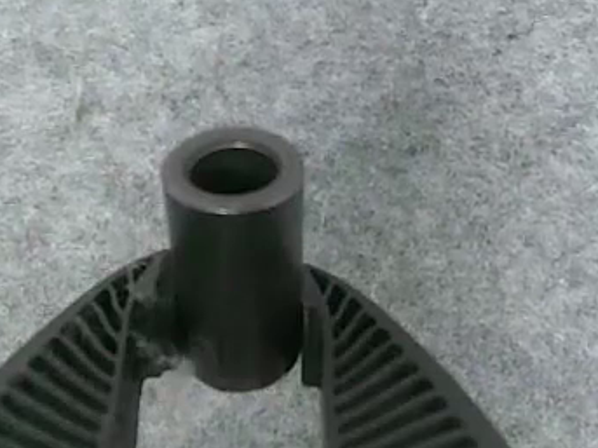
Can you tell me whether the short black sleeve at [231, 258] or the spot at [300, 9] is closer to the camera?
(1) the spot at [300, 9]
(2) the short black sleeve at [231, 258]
2
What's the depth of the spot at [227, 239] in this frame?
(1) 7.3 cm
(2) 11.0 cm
2
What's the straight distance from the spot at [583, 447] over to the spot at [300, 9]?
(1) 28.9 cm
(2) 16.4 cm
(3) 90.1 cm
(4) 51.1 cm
2
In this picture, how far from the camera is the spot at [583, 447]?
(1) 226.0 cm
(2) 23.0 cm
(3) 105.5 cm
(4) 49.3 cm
2
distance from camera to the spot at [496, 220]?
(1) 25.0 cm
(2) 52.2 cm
1
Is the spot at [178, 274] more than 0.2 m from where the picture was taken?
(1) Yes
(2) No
2
